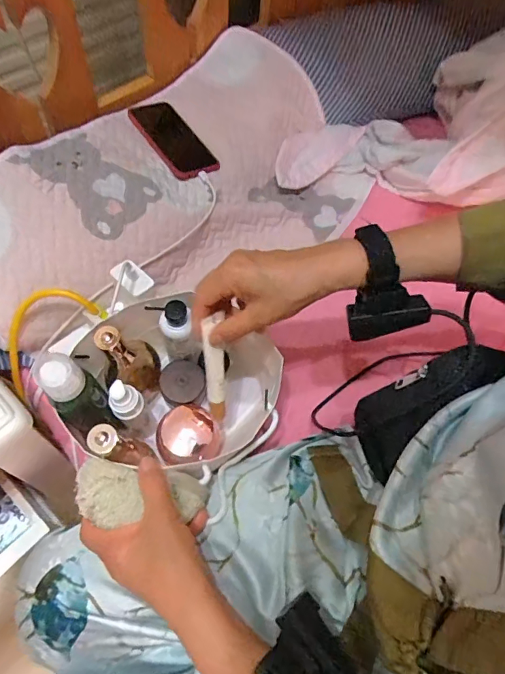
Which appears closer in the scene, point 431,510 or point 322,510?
point 431,510

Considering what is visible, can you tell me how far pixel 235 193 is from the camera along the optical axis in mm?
658

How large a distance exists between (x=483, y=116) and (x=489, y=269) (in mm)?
393

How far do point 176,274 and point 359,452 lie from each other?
1.156 feet

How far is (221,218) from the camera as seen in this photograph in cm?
64.1

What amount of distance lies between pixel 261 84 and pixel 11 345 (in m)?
0.55

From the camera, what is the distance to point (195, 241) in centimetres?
62.0

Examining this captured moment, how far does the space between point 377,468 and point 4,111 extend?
670 millimetres

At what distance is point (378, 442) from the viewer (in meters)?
0.41

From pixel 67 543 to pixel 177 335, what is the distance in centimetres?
21.8

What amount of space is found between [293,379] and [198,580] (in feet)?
0.96

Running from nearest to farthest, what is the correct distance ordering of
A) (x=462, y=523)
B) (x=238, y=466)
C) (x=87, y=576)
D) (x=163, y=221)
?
(x=462, y=523), (x=87, y=576), (x=238, y=466), (x=163, y=221)

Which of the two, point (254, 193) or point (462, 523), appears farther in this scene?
point (254, 193)

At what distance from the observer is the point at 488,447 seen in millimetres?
275

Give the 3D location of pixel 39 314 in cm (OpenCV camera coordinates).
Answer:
(-24.5, -2.6, 50.5)

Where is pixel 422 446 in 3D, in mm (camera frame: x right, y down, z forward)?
(130, 83, 335)

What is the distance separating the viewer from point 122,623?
1.211 ft

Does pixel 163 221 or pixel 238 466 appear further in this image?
pixel 163 221

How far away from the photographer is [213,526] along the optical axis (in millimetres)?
390

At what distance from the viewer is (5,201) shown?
1.722 feet

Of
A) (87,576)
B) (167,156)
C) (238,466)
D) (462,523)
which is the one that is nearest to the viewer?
(462,523)

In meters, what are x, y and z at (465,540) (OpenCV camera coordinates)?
(0.134, 0.128, 0.276)

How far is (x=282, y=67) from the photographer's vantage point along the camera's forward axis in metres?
0.72
